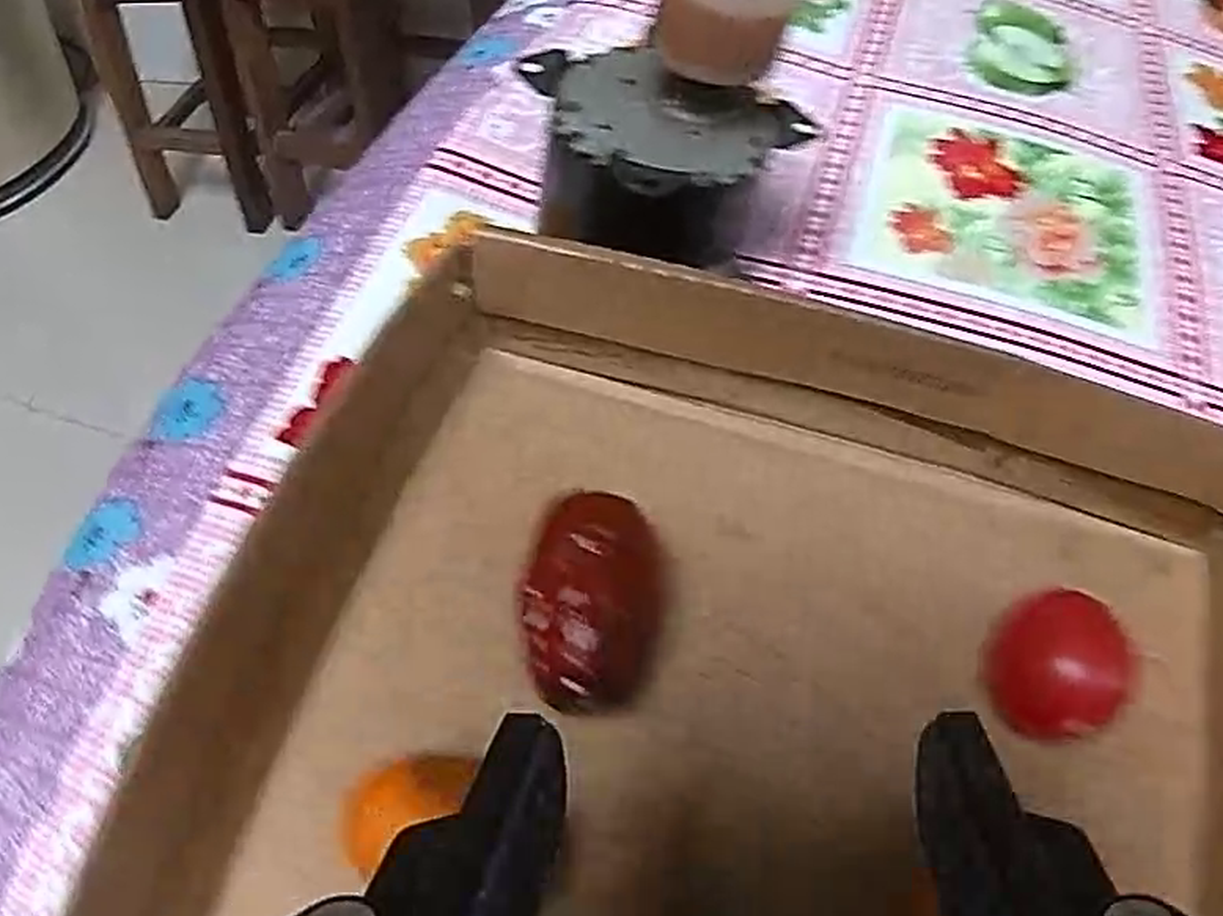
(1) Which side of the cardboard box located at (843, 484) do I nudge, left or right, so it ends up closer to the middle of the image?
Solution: right
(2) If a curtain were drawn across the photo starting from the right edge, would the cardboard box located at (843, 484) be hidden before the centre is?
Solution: yes
